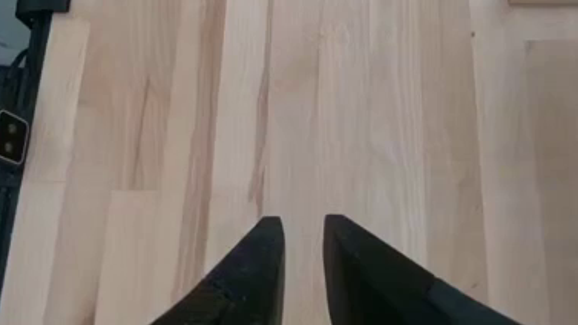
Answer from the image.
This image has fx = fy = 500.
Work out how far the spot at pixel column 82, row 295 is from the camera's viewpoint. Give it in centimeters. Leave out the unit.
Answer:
42.8
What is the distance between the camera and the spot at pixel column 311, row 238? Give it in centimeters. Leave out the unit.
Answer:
43.0
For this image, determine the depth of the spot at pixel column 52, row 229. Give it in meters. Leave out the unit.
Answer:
0.443
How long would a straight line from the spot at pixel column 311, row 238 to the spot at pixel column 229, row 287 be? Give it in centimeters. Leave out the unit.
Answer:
36.4
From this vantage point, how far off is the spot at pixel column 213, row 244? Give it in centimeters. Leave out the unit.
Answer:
43.3
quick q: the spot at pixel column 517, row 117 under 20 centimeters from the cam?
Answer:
no
